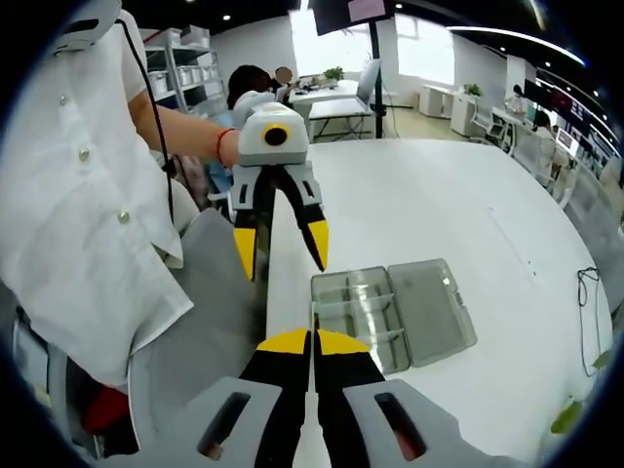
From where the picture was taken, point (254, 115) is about 16.9 cm away.
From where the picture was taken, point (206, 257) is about 28.0 cm away.
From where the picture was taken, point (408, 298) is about 27.9 cm away.
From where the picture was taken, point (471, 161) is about 60.2 cm away.
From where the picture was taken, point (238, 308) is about 30.3 cm away.
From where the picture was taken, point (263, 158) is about 20.8 cm away.
